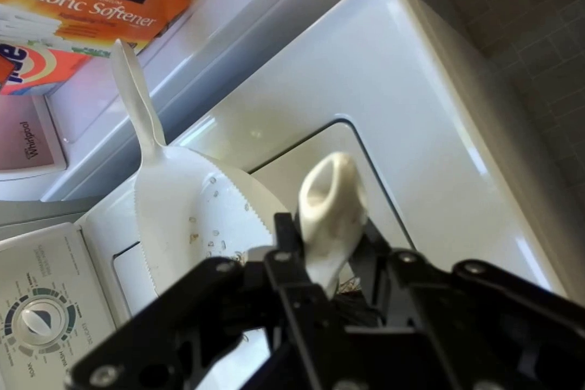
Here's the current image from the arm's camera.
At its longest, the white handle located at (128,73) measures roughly 5 in.
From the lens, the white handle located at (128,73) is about 16 in away.
